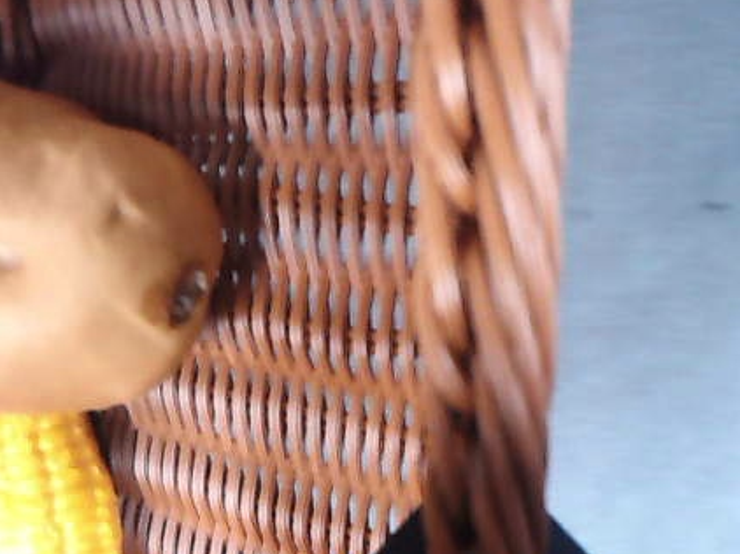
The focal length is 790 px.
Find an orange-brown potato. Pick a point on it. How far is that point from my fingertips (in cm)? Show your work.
Where the fingertips would meet: at (488, 504), depth ≈ 13.4 cm
Orange-brown potato: at (72, 232), depth ≈ 15.1 cm
Forward = object depth - fingertip depth = 15.1 - 13.4 = 1.7 cm
Right of the fingertips ≈ -7.9 cm
Down from the fingertips ≈ -4.9 cm
Distance = √(forward² + right² + down²) = √(1.7² + (-7.9)² + (-4.9)²) = 9.5 cm
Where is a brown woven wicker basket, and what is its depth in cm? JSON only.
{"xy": [262, 51], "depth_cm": 17.0}
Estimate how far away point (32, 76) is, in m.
0.207
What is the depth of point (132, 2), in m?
0.185
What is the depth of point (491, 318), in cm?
8.4
